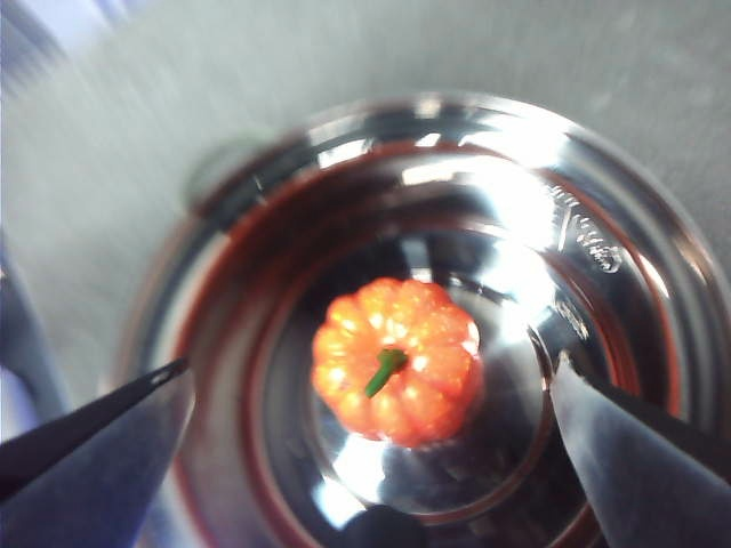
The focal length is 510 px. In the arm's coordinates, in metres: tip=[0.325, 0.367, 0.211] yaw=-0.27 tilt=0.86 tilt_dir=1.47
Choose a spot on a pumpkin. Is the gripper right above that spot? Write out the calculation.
Pumpkin: pixel (396, 360)
Going straight down, the gripper lands at: (414, 434)
Error right in the image ~ -0.006 m
Error up in the image ~ 0.028 m
Image right, in the arm's axes = (cos(yaw), sin(yaw)) = (cos(-0.27), sin(-0.27)) = (0.964, -0.267)
Image up, in the arm's axes = (-sin(yaw), cos(yaw)) = (0.267, 0.964)
Move = error right * image right + error up * image up = -0.006 * (0.964, -0.267) + 0.028 * (0.267, 0.964) = (0.002, 0.029) m
New position = tip + move = (0.325, 0.367) + (0.002, 0.029) = (0.327, 0.396) m
Distance to move = sqrt(0.002**2 + 0.029**2) = 0.029 m
Lined up (within 0.02 m)? 0.029 >= 0.02, so no
